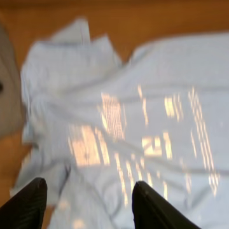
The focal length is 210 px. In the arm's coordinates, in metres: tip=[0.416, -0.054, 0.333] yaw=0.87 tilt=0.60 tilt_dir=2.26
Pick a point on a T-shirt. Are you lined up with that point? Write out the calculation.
T-shirt: at (173, 114)
Where the gripper would land if it went straight down: (70, 153)
Gap right in the picture ≈ 0.234 m
Gap up in the picture ≈ 0.087 m
Picture right, in the arm's axes = (cos(yaw), sin(yaw)) = (cos(0.87), sin(0.87)) = (0.645, 0.764)
Picture up, in the arm's axes = (-sin(yaw), cos(yaw)) = (-0.764, 0.645)
Move = gap right × picture right + gap up × picture up = 0.234 × (0.645, 0.764) + 0.087 × (-0.764, 0.645) = (0.084, 0.235) m
New position = tip + move = (0.416, -0.054) + (0.084, 0.235) = (0.500, 0.181) m
Length of the move = √(0.084² + 0.235²) = 0.250 m
Lined up (within 0.02 m)? 0.250 ≥ 0.02, so no
